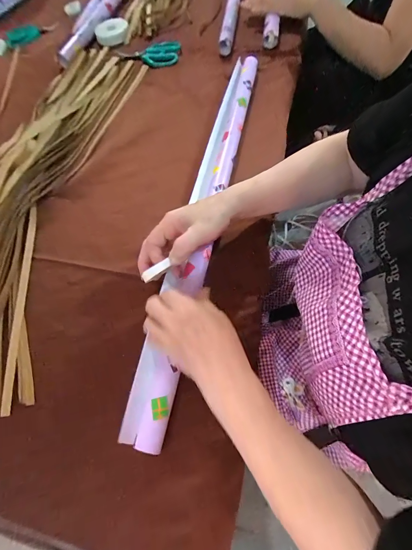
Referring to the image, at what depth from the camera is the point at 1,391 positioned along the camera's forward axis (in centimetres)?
36.2

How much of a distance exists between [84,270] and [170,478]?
0.298 metres

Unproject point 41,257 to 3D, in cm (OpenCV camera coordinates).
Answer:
(-26.5, -2.7, 45.5)

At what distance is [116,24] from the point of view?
723 mm

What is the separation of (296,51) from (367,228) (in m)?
0.590

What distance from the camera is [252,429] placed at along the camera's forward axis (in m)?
0.267

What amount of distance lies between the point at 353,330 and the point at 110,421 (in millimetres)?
289

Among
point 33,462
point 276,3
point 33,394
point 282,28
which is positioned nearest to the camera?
point 33,462

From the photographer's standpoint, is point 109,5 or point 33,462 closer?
point 33,462

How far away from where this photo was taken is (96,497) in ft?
0.995

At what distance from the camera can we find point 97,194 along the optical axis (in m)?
0.504

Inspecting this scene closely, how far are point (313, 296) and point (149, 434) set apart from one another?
23.0 cm

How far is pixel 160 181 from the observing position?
0.527 m

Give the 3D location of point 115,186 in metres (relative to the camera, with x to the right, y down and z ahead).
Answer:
(-0.163, -0.160, 0.510)

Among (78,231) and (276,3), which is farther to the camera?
(276,3)

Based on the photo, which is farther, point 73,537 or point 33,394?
point 33,394

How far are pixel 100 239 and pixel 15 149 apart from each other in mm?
238

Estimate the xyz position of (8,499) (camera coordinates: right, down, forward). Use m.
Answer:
(-0.215, 0.244, 0.308)

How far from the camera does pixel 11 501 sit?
1.005ft

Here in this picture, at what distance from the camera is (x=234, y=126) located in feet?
1.612

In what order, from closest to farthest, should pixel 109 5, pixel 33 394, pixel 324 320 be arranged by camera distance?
pixel 324 320, pixel 33 394, pixel 109 5

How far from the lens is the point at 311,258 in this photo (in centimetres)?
30.6

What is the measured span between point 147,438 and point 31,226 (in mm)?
373
